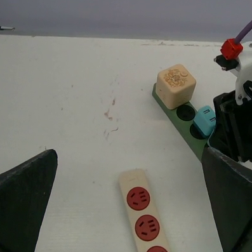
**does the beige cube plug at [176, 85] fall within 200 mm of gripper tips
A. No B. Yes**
A

